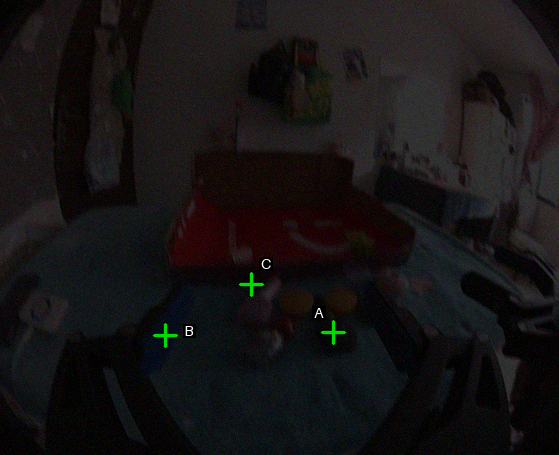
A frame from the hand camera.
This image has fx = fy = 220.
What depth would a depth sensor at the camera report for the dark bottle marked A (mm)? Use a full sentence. The photo places the dark bottle marked A at a depth of 178 mm.
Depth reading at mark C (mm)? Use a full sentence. Looking through the camera, mark C is about 265 mm away.
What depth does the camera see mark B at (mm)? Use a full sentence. Mark B is at a depth of 73 mm.
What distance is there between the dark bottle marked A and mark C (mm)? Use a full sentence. The straight-line distance between the dark bottle marked A and mark C is 124 mm.
